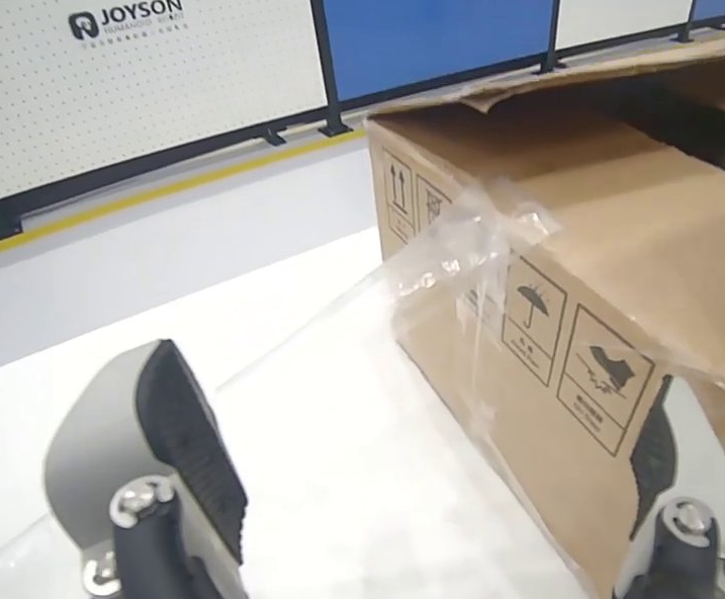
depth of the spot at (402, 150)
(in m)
0.25
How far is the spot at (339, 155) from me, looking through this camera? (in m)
2.33
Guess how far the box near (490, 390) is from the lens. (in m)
0.24
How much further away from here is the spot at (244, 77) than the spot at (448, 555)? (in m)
2.02
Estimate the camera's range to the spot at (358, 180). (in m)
2.13
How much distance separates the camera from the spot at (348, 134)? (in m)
2.52
